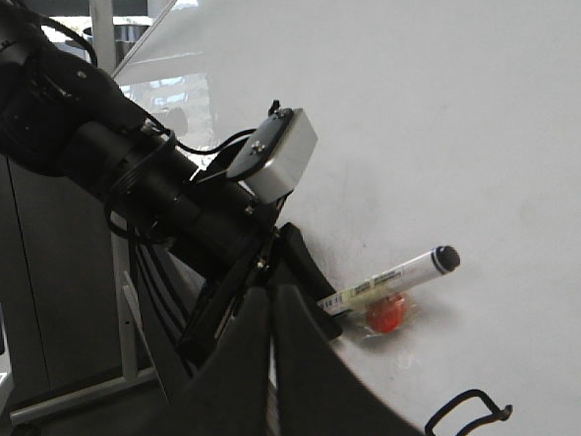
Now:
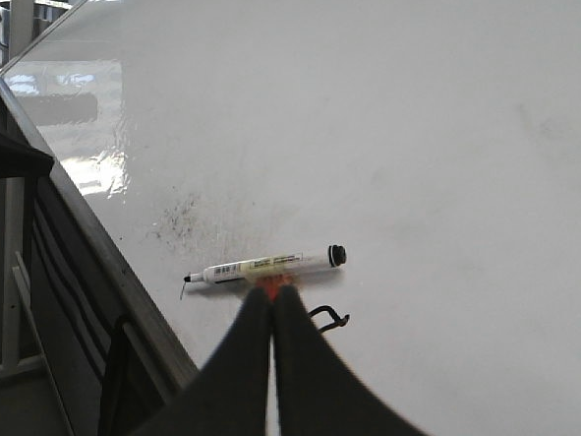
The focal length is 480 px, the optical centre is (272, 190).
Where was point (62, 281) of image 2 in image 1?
[169, 308]
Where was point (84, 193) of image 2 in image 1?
hidden
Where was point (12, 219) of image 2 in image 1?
[118, 240]
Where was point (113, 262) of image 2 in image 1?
hidden
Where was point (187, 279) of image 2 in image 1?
hidden
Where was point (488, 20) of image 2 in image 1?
out of view
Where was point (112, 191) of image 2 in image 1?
hidden
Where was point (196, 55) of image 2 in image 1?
[284, 60]
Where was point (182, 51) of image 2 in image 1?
[268, 57]
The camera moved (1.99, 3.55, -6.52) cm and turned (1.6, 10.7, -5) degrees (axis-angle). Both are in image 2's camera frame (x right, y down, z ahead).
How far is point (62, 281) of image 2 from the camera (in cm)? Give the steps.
Match in image 1: (169, 308)
Lens distortion: small
Corrected for the turn = (169, 308) rotated by (-1.6, -10.7, 5) degrees = (58, 316)
Parallax in y = 316 − 281 = 35 px
Pixels from centre = 316 − 190 = 126 px
Depth = (focal length × move down − pixels from centre × move ahead) / parallax = (480 × 3.55 − 126 × (-6.52)) / 35 = (1704 − (-821.52)) / 35 = 2525.52 / 35 = 72.2 cm
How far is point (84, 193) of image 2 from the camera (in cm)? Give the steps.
Match in image 1: hidden, so can't triangulate
Depth by eye ≈ 56.0 cm
